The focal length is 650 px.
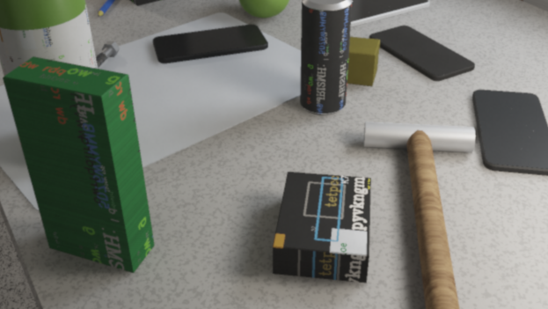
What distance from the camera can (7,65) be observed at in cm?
59.3

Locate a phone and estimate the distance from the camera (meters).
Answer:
[515,133], 0.689 meters

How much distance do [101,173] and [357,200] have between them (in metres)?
0.219

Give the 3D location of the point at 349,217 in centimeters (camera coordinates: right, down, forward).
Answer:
(6.4, 5.2, 54.8)

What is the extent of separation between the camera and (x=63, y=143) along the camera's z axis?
482 millimetres

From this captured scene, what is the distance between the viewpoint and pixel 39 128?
48.2 centimetres

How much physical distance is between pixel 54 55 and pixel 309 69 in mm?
268

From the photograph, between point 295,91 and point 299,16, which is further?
point 299,16

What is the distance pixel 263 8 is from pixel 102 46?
233mm

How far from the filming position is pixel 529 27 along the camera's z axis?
3.021ft

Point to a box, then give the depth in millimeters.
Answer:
[83, 159], 484 millimeters

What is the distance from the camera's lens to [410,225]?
23.06 inches

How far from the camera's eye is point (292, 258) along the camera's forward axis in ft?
1.722

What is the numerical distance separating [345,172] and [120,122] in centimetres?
26.1

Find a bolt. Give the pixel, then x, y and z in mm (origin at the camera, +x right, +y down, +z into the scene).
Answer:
(107, 52), at (-218, -133, 840)

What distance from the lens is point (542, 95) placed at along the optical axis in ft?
2.520

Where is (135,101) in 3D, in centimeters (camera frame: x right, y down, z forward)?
(-16.5, -6.2, 76.3)

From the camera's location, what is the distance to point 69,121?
1.528 ft
